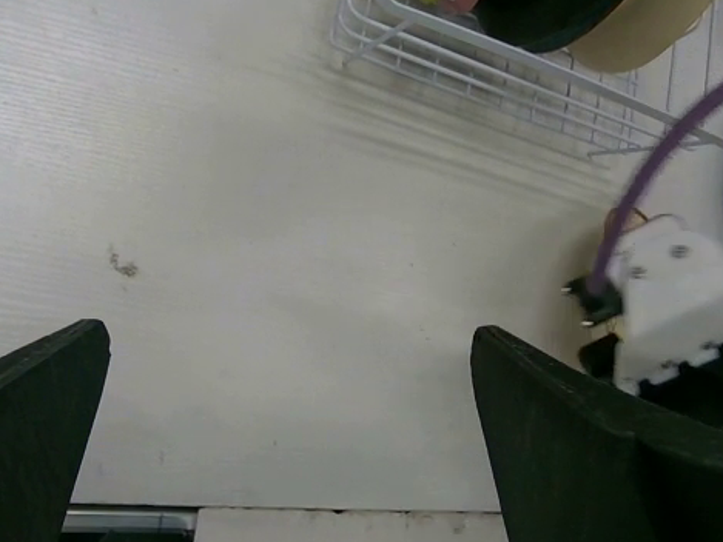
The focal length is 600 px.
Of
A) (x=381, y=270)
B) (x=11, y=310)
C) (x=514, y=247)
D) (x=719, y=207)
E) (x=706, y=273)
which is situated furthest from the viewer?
(x=719, y=207)

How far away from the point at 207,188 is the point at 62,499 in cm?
28.2

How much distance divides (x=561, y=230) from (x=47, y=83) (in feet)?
1.29

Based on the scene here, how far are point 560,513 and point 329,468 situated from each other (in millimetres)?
324

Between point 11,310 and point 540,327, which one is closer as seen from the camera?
point 11,310

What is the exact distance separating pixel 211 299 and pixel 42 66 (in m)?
0.17

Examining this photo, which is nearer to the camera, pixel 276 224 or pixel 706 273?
pixel 706 273

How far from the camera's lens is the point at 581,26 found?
0.35m

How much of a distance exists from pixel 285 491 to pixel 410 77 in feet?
0.99

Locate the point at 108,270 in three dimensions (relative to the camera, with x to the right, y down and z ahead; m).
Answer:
(-0.152, 0.000, 0.351)

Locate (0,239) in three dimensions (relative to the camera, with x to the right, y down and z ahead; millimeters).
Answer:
(-206, -18, 326)

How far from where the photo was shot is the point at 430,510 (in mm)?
438

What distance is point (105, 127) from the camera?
1.161ft

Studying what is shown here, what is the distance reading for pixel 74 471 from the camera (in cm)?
12.6

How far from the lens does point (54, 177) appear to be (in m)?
0.34

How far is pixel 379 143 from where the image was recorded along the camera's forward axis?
17.13 inches

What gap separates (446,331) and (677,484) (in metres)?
0.38

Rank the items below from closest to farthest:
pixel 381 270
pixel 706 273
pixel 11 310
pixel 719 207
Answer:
pixel 706 273, pixel 11 310, pixel 381 270, pixel 719 207

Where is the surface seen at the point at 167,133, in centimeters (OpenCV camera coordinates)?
(-12.2, -8.7, 37.0)

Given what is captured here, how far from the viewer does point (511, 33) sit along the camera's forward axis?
1.273 ft

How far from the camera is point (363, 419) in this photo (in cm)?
41.9

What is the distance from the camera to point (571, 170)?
0.51 metres
